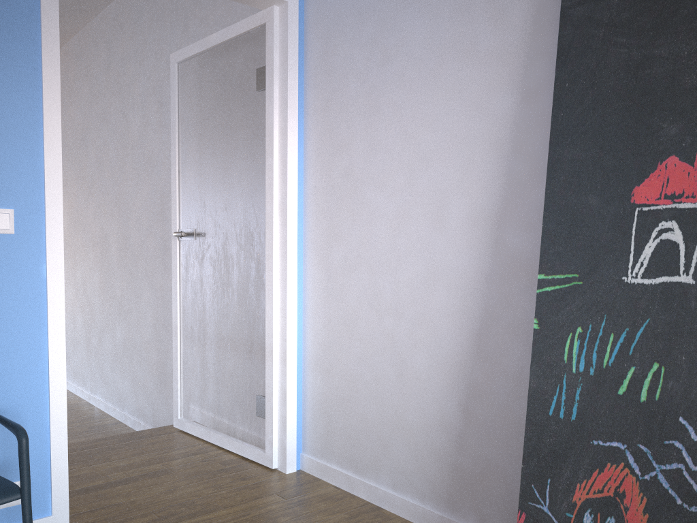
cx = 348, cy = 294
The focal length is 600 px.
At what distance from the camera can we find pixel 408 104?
7.21 feet

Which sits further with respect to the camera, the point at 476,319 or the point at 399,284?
the point at 399,284

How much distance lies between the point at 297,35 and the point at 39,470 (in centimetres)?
200

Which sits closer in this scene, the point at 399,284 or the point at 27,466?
the point at 27,466

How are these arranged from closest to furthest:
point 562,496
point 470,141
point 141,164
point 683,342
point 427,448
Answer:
1. point 683,342
2. point 562,496
3. point 470,141
4. point 427,448
5. point 141,164

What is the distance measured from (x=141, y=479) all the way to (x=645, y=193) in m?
2.27

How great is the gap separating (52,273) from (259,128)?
1153 millimetres

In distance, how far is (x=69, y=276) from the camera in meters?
5.48

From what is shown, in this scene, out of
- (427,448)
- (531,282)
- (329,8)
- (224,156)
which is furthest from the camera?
(224,156)

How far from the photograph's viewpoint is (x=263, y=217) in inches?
108

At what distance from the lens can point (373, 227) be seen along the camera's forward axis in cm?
236

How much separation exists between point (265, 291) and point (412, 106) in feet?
3.49

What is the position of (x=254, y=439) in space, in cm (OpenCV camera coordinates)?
(-45, 69, 287)

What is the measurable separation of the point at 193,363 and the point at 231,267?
25.3 inches

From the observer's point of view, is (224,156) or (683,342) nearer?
(683,342)

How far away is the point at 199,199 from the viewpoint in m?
3.15

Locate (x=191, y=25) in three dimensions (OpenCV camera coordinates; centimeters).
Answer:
(-91, -155, 348)

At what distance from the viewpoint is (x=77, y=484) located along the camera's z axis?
2.58 metres

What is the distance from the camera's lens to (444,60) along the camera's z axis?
206cm

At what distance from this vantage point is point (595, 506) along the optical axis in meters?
1.50

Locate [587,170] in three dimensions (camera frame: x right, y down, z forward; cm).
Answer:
(62, -32, 157)

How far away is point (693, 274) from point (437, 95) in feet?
3.56

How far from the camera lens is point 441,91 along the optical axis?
208 centimetres
